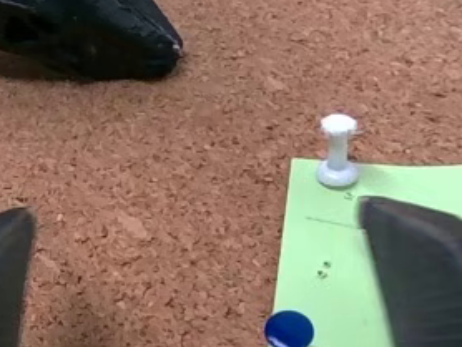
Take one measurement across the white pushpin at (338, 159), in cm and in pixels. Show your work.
Actual size ≈ 1.4 cm
Edges: (338, 113), (338, 186)
Size in the image = 186 − 113 = 73 px
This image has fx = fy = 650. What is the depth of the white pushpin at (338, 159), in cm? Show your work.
Depth = focal length × actual size ÷ size in the image = 650 × 1.4 ÷ 73 = 12.5 cm
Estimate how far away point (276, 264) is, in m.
0.12
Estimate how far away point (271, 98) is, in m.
0.15
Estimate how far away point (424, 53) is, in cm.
14.9
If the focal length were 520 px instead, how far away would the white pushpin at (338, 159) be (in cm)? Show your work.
Depth = focal length × actual size ÷ size in the image = 520 × 1.4 ÷ 73 = 10.0 cm
